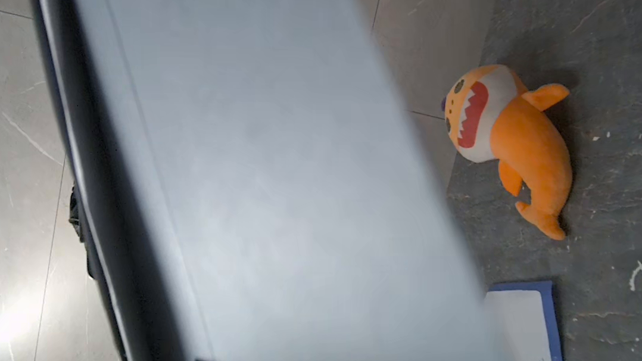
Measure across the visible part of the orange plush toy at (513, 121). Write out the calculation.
Physical size: about 17.1 cm
Edge pixels: (467, 74), (571, 180)
Apparent size = sqrt((571 - 467)^2 + (180 - 74)^2) = 148 px
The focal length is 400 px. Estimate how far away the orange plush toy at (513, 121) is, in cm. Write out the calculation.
Depth = focal length * physical size / apparent size = 400 * 17.1 / 148 = 46.2 cm
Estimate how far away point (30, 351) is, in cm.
74.1
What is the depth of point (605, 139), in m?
0.41
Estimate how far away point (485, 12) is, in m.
0.71
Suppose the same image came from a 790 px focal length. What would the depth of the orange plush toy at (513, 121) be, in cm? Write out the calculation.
Depth = focal length * physical size / apparent size = 790 * 17.1 / 148 = 91.3 cm
